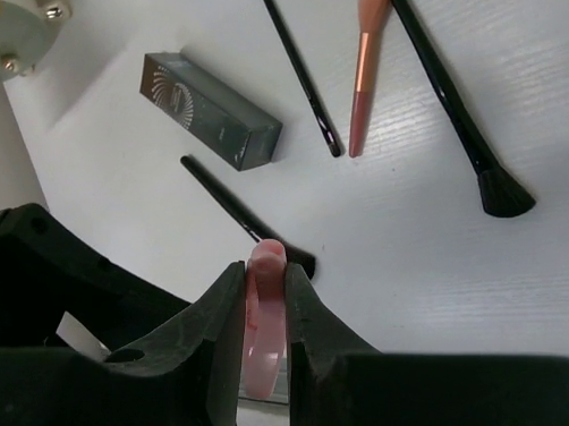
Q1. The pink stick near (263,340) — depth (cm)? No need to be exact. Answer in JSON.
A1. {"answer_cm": 16}

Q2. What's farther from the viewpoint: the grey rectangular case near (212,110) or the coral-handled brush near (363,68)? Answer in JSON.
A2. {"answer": "grey rectangular case"}

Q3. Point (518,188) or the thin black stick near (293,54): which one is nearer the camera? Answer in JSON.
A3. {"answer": "point (518,188)"}

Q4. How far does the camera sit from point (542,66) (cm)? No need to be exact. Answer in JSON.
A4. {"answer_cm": 25}

